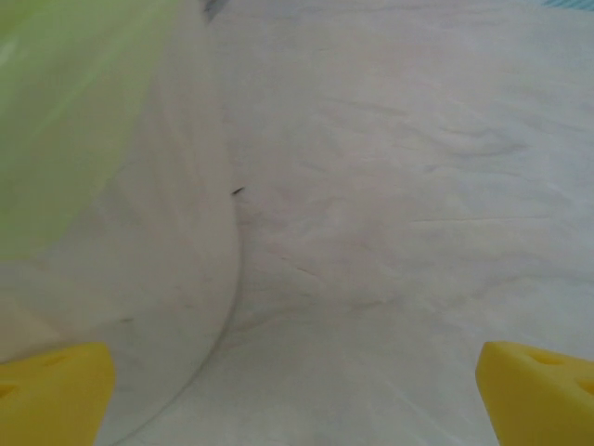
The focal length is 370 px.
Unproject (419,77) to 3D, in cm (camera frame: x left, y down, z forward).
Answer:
(-11.9, -13.7, 34.0)

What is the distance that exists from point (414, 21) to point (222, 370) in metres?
0.396

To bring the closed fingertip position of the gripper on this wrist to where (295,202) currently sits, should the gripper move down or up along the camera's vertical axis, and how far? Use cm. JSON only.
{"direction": "up", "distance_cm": 5.1}

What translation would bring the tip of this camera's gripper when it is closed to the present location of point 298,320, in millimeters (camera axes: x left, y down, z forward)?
(-3, 22, 124)

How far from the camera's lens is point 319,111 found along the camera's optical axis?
0.316 m

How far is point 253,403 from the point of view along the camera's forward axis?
0.192 metres

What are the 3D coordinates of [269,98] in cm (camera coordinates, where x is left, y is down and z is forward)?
(2.0, -11.2, 32.7)

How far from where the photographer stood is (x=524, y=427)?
7.6cm

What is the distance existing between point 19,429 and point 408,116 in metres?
0.315

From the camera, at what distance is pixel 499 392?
8.4 centimetres

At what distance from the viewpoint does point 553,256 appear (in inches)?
9.25

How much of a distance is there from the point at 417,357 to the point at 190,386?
0.414 ft

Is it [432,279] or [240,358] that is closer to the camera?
[240,358]

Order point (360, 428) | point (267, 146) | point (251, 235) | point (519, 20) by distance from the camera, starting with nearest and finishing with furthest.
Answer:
point (360, 428) → point (251, 235) → point (267, 146) → point (519, 20)

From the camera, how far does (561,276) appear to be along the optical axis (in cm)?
22.7

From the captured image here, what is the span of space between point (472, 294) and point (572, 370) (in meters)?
0.160

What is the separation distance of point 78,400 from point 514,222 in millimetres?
267

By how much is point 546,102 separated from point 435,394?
0.275 metres

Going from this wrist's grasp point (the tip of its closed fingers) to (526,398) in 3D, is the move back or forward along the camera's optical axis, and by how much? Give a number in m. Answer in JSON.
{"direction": "back", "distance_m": 0.018}

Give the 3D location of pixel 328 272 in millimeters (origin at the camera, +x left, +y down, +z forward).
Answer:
(-23, 31, 233)

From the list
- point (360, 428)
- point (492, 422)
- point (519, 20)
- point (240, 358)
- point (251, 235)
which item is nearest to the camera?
point (492, 422)

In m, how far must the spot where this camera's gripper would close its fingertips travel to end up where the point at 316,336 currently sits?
0.122

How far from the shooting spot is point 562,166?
277 mm

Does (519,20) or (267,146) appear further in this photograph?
(519,20)

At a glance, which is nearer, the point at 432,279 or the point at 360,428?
the point at 360,428

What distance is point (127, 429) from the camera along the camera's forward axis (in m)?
0.177

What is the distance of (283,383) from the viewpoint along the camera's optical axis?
0.197 metres
